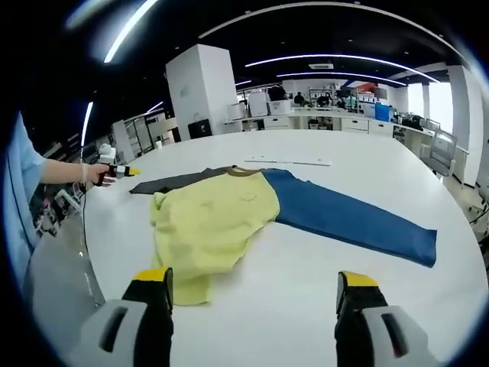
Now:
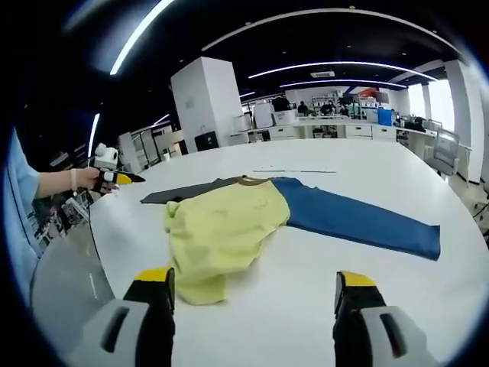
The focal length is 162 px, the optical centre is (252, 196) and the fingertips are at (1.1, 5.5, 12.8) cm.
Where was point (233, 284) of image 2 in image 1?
[216, 284]
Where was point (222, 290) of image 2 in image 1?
[205, 291]
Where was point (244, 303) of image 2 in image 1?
[230, 304]
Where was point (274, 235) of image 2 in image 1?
[262, 232]
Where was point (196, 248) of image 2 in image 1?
[180, 243]
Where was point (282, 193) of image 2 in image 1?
[272, 186]
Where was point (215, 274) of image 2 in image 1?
[198, 273]
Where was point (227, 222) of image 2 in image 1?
[213, 216]
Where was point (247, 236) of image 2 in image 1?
[234, 232]
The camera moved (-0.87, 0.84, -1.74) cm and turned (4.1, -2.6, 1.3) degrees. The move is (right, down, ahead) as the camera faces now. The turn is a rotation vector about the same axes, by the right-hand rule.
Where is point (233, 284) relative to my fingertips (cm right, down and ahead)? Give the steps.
Match in image 1: (216, 284)
Lens distortion: too large to triangulate
Estimated depth ≈ 19.8 cm
Right of the camera ≈ -2.6 cm
Down from the camera ≈ 12.0 cm
Offset = (right, down, depth) − fingertips = (-2.6, 12.0, 19.8) − (1.1, 5.5, 12.8) = (-3.7, 6.5, 7.0) cm
Between the fingers? no
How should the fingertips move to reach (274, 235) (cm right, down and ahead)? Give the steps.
Match in image 1: (262, 232)
Lens distortion: small
Corrected for the turn = (262, 232) rotated by (-4.1, 2.6, -1.3) degrees = (271, 244)
Disparity in y = 244 − 235 = 9 px, too small to triangulate
Estimated depth ≈ 26.9 cm
Right of the camera ≈ 3.8 cm
Down from the camera ≈ 6.7 cm
Offset = (right, down, depth) − fingertips = (3.8, 6.7, 26.9) − (1.1, 5.5, 12.8) = (2.7, 1.2, 14.1) cm
Between the fingers? no
